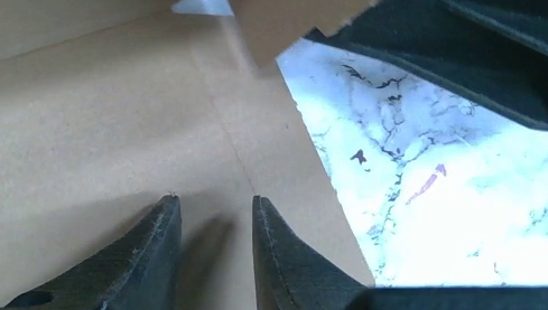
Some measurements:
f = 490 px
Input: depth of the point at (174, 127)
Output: Around 0.157 m.
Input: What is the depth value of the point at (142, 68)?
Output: Maybe 0.156 m.
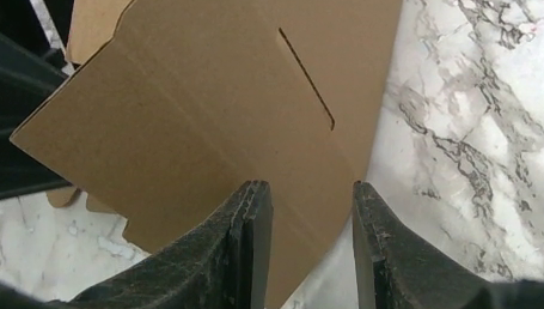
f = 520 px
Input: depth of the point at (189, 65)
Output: Around 0.123 m.
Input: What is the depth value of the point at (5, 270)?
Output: Maybe 0.290 m.
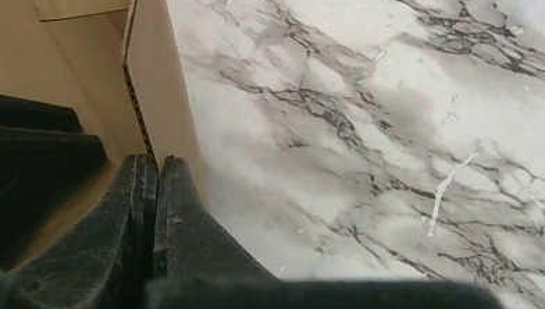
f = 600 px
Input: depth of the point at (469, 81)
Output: Around 0.262 m.
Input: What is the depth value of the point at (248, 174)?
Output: Maybe 0.244 m.
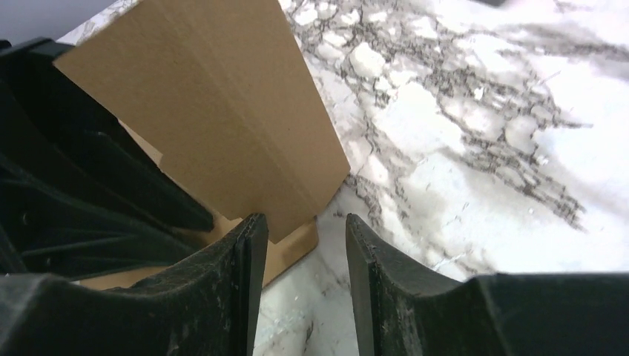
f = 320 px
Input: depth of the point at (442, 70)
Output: Around 0.212 m.
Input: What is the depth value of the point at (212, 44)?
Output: Maybe 0.095 m.
